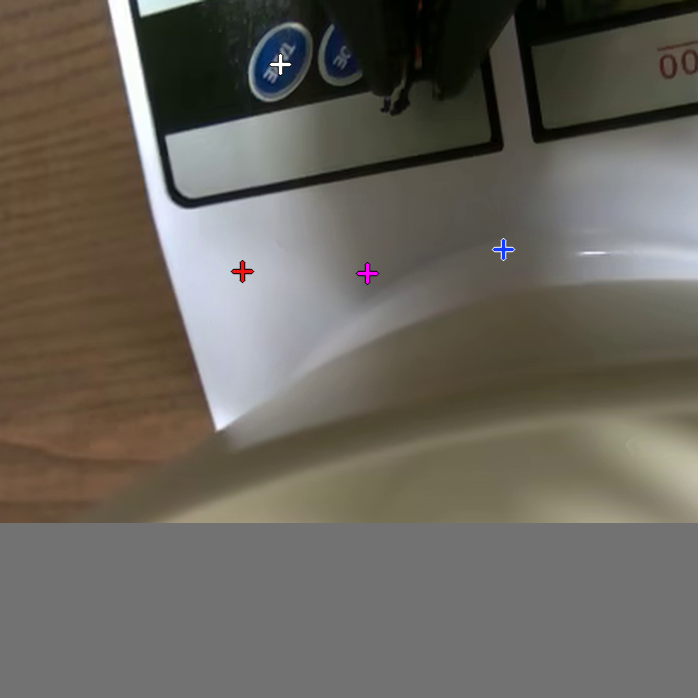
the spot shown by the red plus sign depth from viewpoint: 11.8 cm
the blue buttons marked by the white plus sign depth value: 10.9 cm
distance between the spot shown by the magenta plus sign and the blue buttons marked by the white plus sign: 4.4 cm
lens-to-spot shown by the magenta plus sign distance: 11.1 cm
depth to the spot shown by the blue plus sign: 10.4 cm
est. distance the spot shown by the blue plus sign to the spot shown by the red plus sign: 5.3 cm
